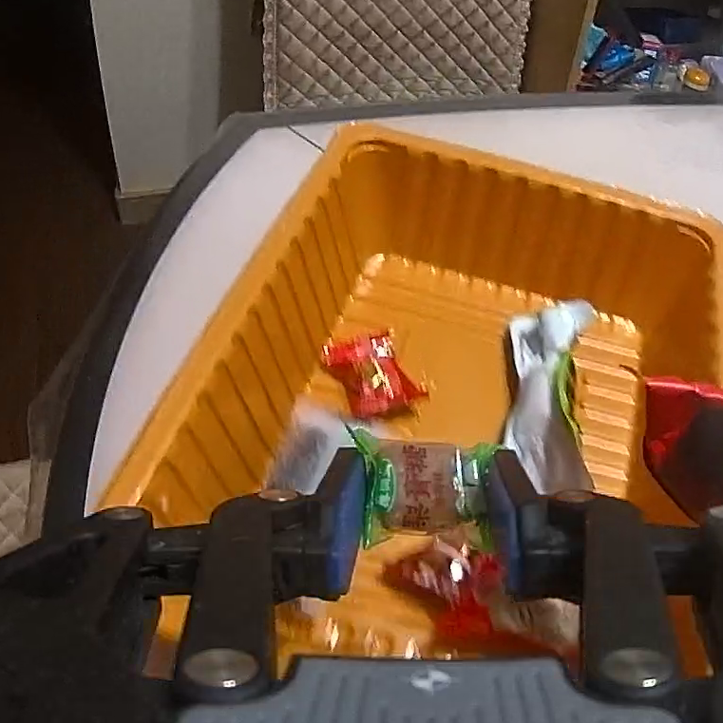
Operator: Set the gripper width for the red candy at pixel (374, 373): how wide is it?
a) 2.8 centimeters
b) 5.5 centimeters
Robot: a)
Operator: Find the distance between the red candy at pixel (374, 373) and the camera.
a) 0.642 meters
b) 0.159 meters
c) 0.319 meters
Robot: c)
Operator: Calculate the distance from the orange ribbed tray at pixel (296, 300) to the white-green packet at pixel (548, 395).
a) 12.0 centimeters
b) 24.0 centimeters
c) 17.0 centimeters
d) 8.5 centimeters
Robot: a)
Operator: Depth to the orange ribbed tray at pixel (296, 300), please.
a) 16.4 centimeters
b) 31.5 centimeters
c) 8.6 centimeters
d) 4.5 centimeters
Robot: b)
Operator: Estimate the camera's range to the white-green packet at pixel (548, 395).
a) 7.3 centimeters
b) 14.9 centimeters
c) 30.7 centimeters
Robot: c)
